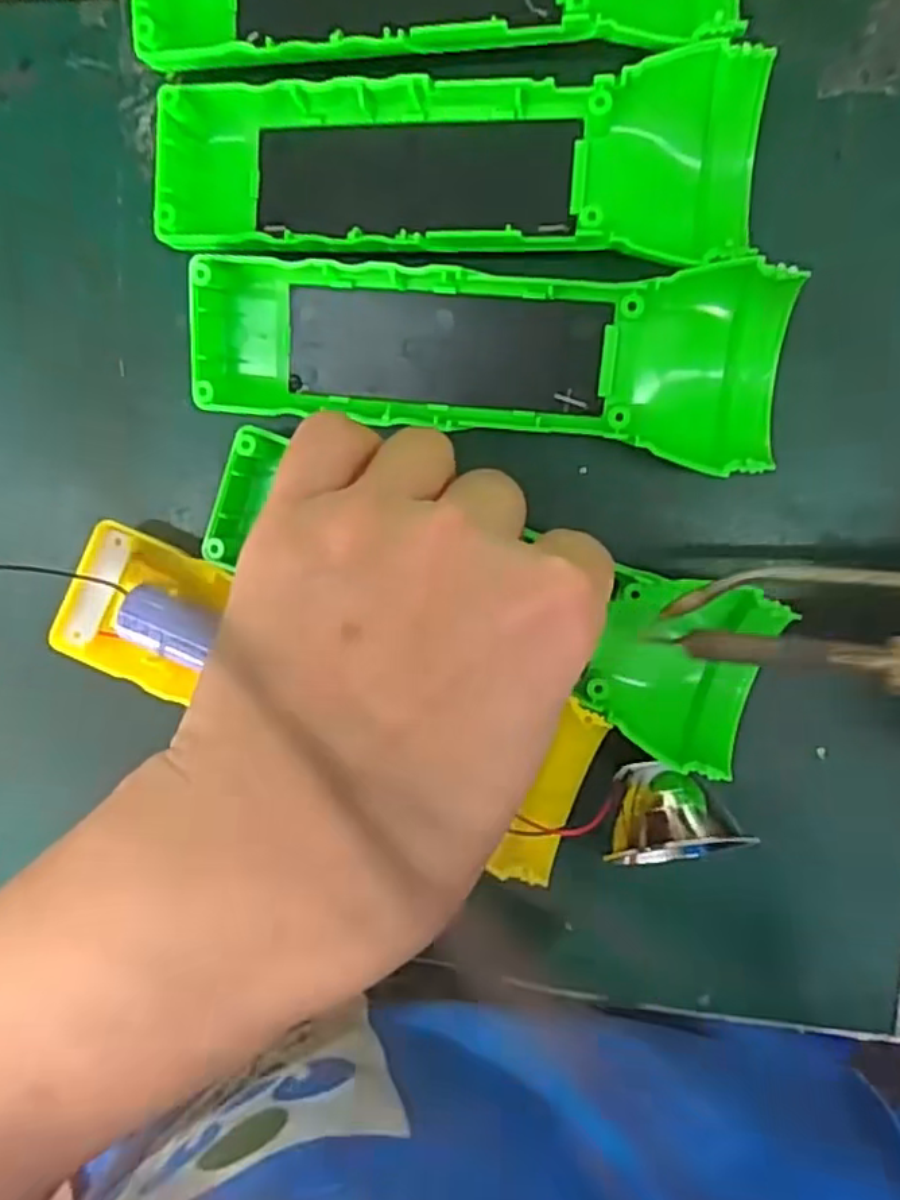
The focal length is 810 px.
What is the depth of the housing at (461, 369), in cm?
22.4
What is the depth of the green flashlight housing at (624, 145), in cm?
22.1
